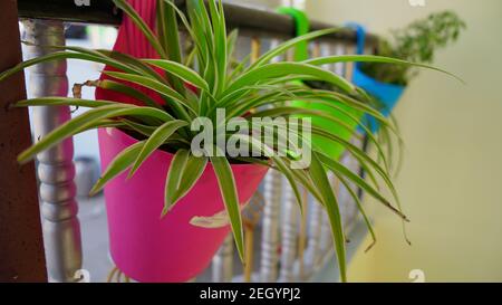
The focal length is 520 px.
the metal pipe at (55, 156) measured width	39 millimeters
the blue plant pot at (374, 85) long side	224 millimeters
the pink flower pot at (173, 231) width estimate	129 millimeters
